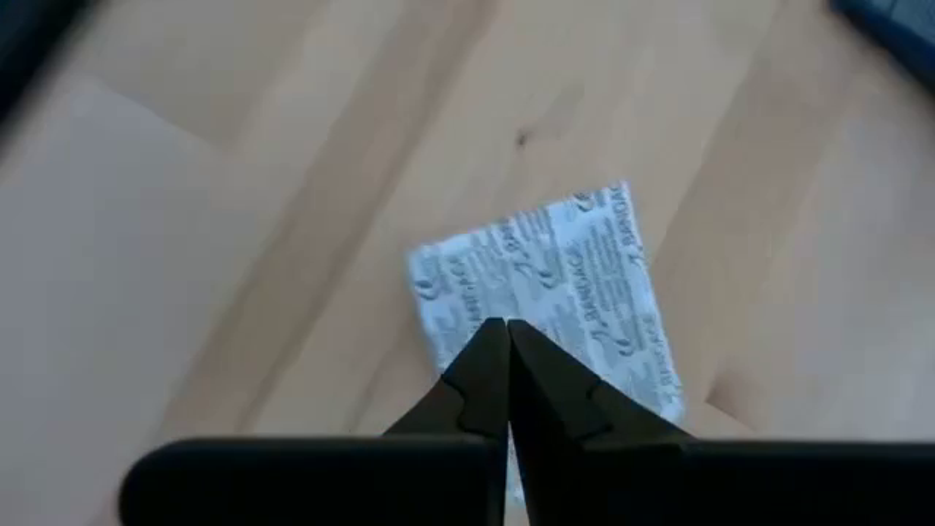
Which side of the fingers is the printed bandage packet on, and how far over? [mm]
Right 17 mm

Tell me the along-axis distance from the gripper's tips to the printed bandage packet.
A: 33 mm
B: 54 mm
B

